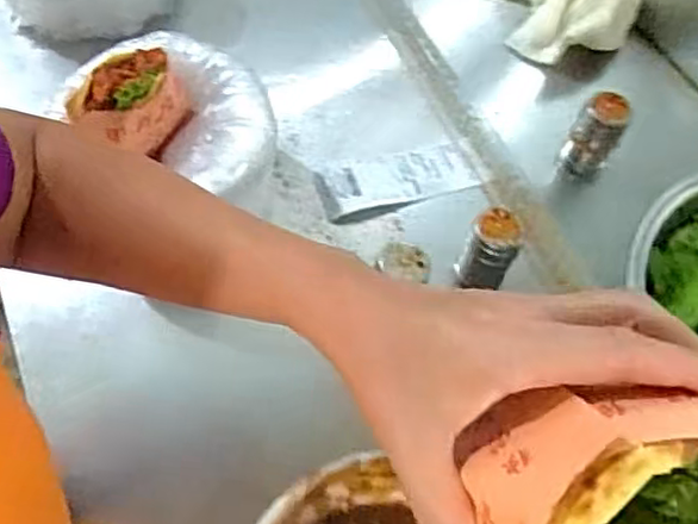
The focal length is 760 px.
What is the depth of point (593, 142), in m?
0.666
